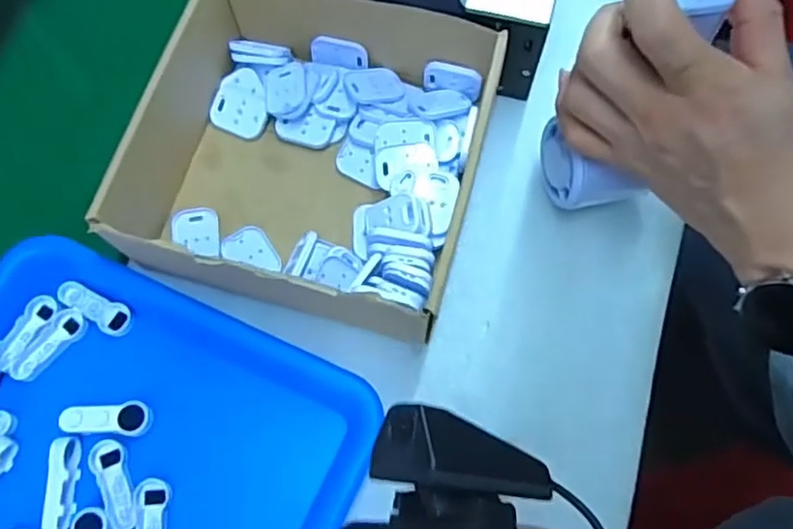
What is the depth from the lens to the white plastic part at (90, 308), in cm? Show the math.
Opposite edges: (57, 290), (129, 326)
Actual size parallel to the image plane: about 5.0 cm
Size in the image = sqrt((129 - 57)^2 + (326 - 290)^2) = 80 px
Focal length: about 630 px
Distance = focal length * actual size / size in the image = 630 * 5.0 / 80 = 39.4 cm
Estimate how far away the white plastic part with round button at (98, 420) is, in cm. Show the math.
Opposite edges: (58, 418), (150, 418)
Actual size parallel to the image plane: about 5.4 cm
Size in the image = 150 - 58 = 92 px
Distance = focal length * actual size / size in the image = 630 * 5.4 / 92 = 37.0 cm
